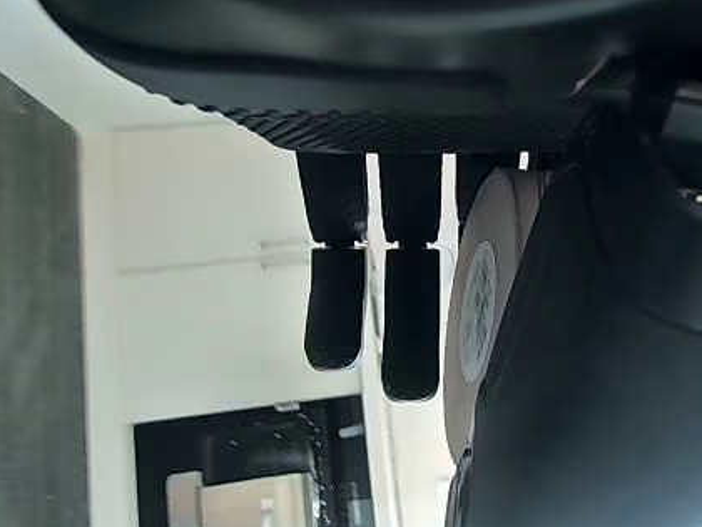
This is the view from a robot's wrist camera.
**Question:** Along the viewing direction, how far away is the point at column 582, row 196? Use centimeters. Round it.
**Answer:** 5 centimeters or so.

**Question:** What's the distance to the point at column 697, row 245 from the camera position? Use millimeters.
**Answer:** Close to 44 millimeters.

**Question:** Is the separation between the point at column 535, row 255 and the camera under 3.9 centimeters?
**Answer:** no

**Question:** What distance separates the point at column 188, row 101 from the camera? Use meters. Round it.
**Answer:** It's 0.07 meters away.

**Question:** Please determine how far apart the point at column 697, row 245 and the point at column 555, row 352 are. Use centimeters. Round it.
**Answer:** Around 2 centimeters.

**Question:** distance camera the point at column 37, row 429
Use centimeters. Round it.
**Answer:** 128 centimeters.

